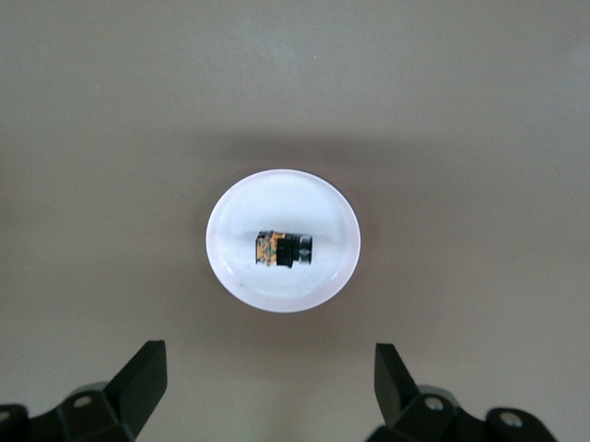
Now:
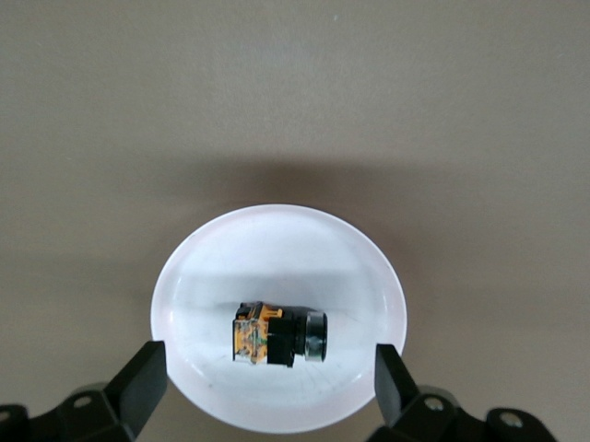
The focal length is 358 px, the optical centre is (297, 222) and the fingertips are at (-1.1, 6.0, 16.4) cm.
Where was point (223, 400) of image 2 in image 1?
[249, 292]
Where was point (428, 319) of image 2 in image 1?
[375, 243]
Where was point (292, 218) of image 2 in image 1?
[291, 178]
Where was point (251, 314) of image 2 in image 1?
[266, 236]
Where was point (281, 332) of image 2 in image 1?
[284, 246]
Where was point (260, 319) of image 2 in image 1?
[272, 238]
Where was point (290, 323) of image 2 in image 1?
[290, 241]
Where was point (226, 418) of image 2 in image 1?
[251, 303]
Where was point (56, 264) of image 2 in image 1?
[143, 208]
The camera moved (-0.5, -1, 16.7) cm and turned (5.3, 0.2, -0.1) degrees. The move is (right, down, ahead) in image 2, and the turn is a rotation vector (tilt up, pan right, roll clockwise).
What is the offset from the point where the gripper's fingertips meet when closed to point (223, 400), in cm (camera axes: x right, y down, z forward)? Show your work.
Same point in image 1: (249, 292)
Lens distortion: small
Without the rotation = (249, 292) rotated by (-5.3, -0.2, 0.1) degrees = (246, 327)
Parallax in y = 327 − 400 = -73 px
Pixels from centre = 327 − 222 = 105 px
Depth = (focal length × move down − pixels from centre × move ahead) ÷ parallax = (358 × (-1) − 105 × 16.7) ÷ (-73) = (-358 − 1753.5) ÷ (-73) = -2111.5 ÷ (-73) = 28.9 cm
Right of the camera = (x − centre x) × depth ÷ focal length = (223 − 297) × 28.9 ÷ 358 = -6.0 cm
Down from the camera = (y − centre y) × depth ÷ focal length = (400 − 222) × 28.9 ÷ 358 = 14.4 cm
Offset = (right, down, depth) − fingertips = (-6.0, 14.4, 28.9) − (-1.1, 6.0, 16.4) = (-4.9, 8.4, 12.5) cm
Is that point where the fingertips would close? no
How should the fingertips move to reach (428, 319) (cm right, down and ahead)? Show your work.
Same point in image 1: (375, 243)
Lens distortion: small
Without the rotation = (375, 243) rotated by (-5.3, -0.2, 0.1) degrees = (374, 277)
Parallax in x = 374 − 428 = -54 px
Pixels from centre = 374 − 297 = 77 px
Depth = (focal length × move right − pixels from centre × move ahead) ÷ parallax = (358 × (-0.5) − 77 × 16.7) ÷ (-54) = (-179 − 1285.9) ÷ (-54) = -1464.9 ÷ (-54) = 27.1 cm
Right of the camera = (x − centre x) × depth ÷ focal length = (428 − 297) × 27.1 ÷ 358 = 9.9 cm
Down from the camera = (y − centre y) × depth ÷ focal length = (319 − 222) × 27.1 ÷ 358 = 7.3 cm
Offset = (right, down, depth) − fingertips = (9.9, 7.3, 27.1) − (-1.1, 6.0, 16.4) = (11.0, 1.3, 10.7) cm
Is that point where the fingertips would close? no
